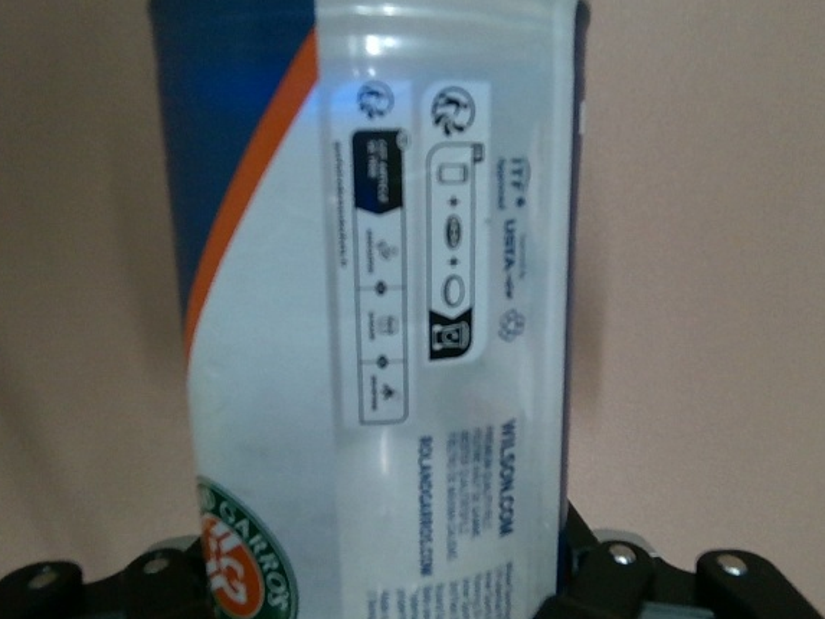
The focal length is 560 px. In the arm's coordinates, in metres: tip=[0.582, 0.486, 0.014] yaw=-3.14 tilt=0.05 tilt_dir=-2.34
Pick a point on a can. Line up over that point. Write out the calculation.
Can: at (385, 303)
Where the gripper would land: (408, 467)
Error right in the image ≈ 0.000 m
Error up in the image ≈ 0.064 m
Image right, in the arm's axes = (cos(yaw), sin(yaw)) = (cos(-3.14), sin(-3.14)) = (-1.000, -0.002)
Image up, in the arm's axes = (-sin(yaw), cos(yaw)) = (0.002, -1.000)
Move = error right × image right + error up × image up = 0.000 × (-1.000, -0.002) + 0.064 × (0.002, -1.000) = (0.000, -0.064) m
New position = tip + move = (0.582, 0.486) + (0.000, -0.064) = (0.582, 0.422) m
Length of the move = √(0.000² + (-0.064)²) = 0.064 m
Lined up already (within 0.02 m)? 0.064 ≥ 0.02, so no
